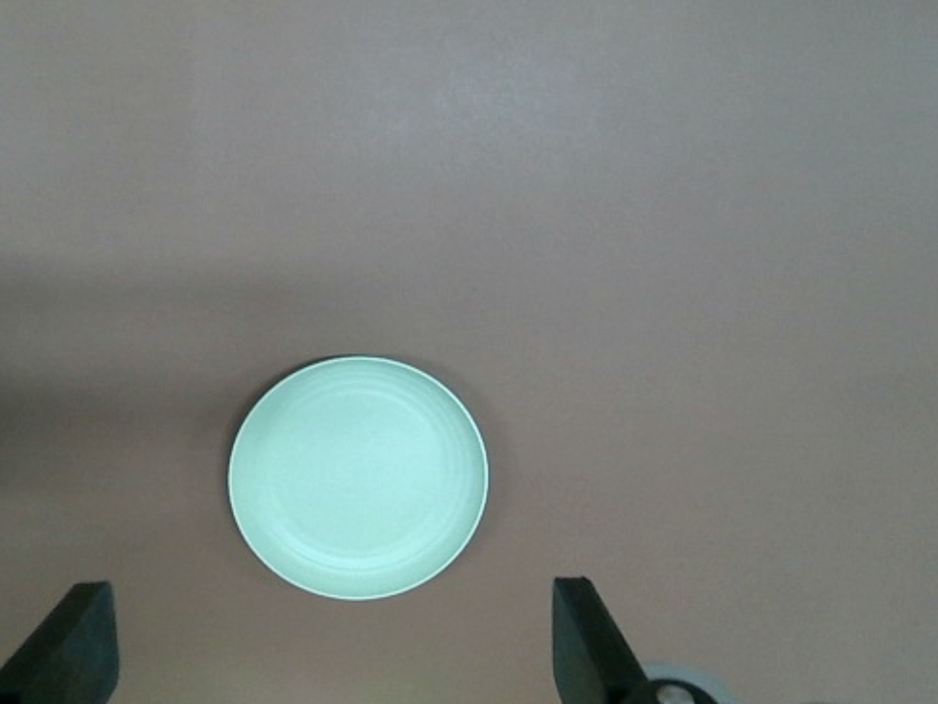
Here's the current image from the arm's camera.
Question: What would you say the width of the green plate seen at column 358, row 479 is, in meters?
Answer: 0.227 m

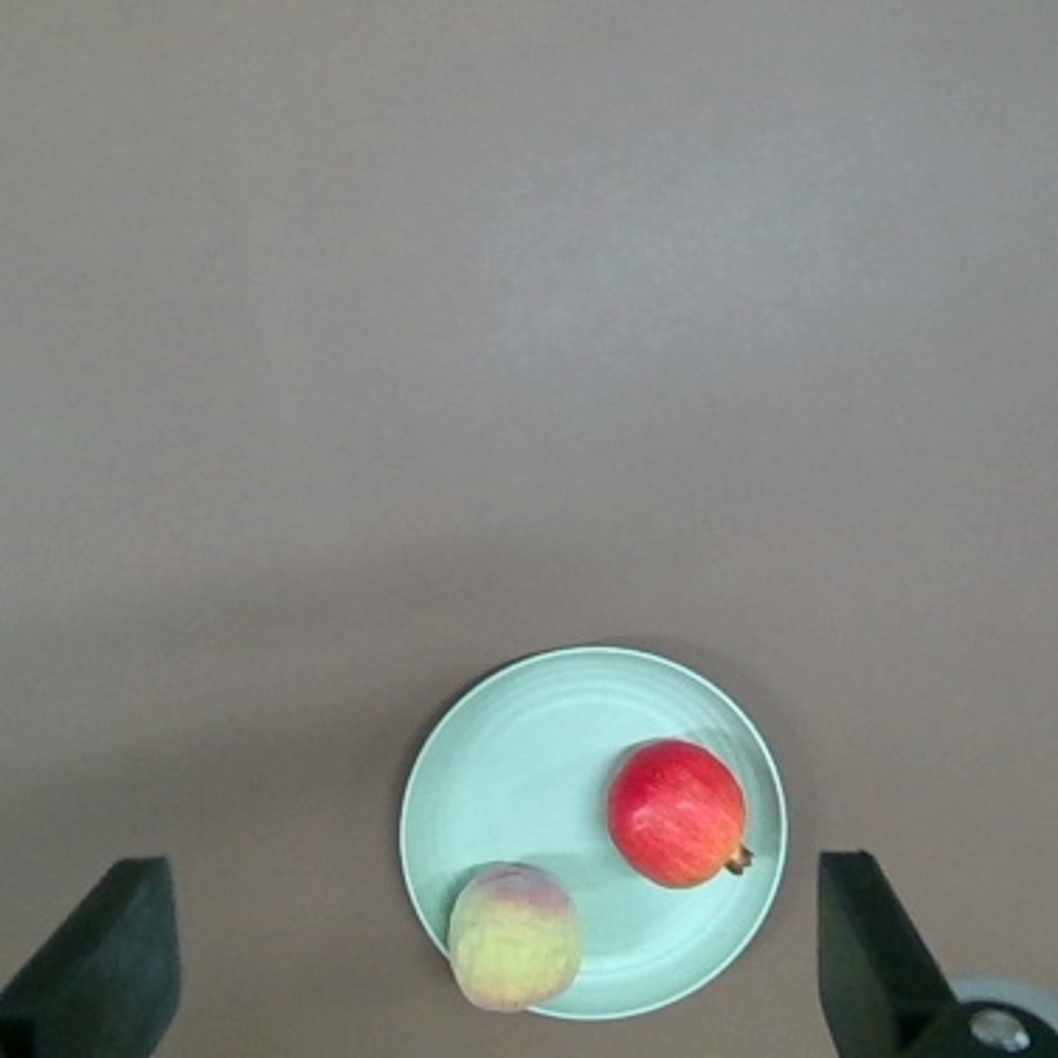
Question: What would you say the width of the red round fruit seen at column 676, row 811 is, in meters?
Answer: 0.076 m

